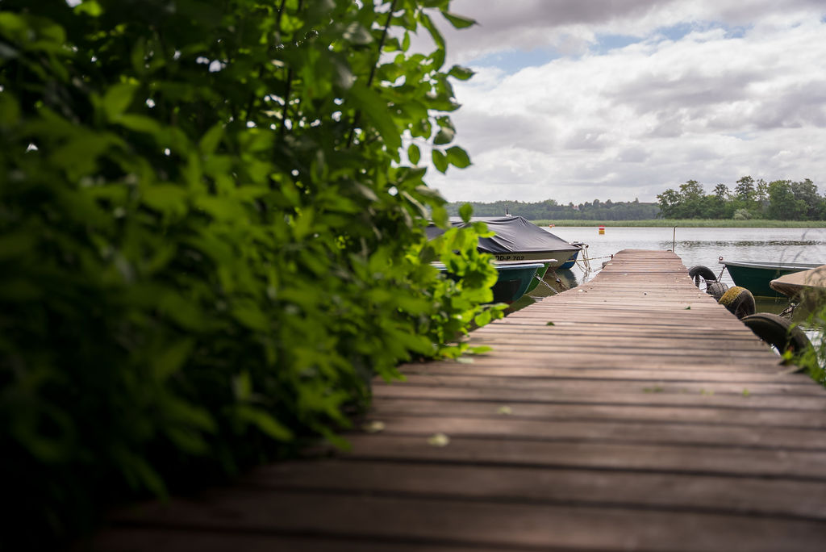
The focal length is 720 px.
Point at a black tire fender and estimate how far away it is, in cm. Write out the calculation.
Position in the image: (778, 332)
Edge pixels: (744, 316), (811, 346)
Size in pixels = √((811 - 744)² + (346 - 316)²) = 73 px
Actual size ≈ 50.0 cm
Depth = focal length · actual size / size in pixels = 720 · 50.0 / 73 = 493.2 cm
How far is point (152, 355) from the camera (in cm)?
278.3
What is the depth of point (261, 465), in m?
3.02
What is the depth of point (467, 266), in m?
3.76
